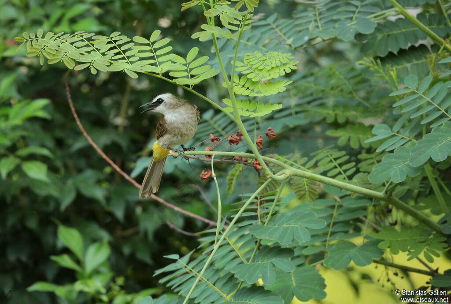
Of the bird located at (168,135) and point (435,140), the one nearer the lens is point (435,140).
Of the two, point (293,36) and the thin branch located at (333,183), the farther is point (293,36).
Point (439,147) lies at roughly 1.000 metres from the camera.
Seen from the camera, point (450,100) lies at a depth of 1.045 metres.
